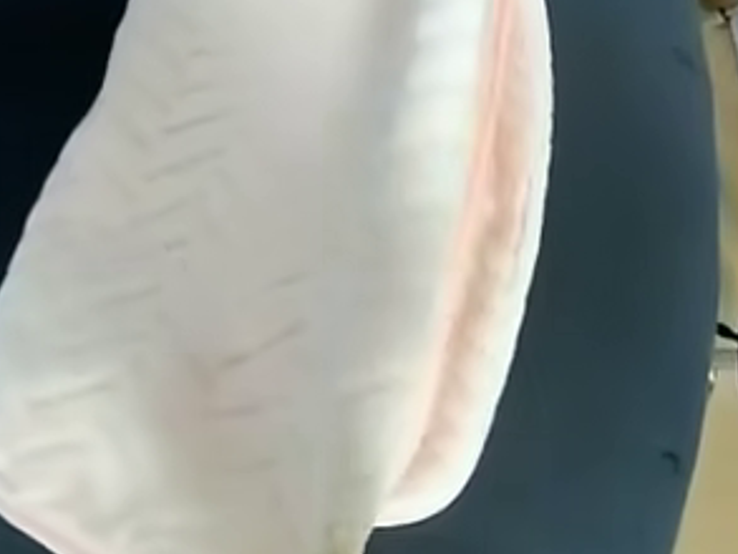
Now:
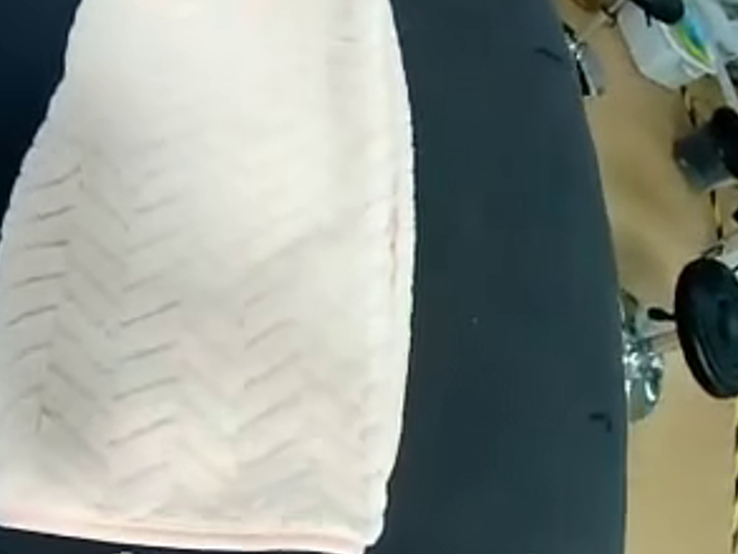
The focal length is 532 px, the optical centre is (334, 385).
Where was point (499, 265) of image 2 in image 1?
[607, 275]
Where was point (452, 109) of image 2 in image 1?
[583, 94]
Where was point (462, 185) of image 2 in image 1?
[583, 180]
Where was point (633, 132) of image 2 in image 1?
[728, 138]
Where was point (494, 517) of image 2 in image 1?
[549, 539]
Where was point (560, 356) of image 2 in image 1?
[647, 383]
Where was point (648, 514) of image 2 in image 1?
hidden
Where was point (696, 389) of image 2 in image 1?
out of view
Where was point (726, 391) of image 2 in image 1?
out of view
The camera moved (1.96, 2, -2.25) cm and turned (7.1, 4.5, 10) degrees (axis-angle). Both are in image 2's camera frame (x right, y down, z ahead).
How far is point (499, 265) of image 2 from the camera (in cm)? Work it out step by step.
In image 1: (607, 275)
Lens distortion: too large to triangulate
Depth: about 28.7 cm
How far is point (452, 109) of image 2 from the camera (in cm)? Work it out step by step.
In image 1: (583, 94)
Lens distortion: too large to triangulate
Depth: about 29.6 cm
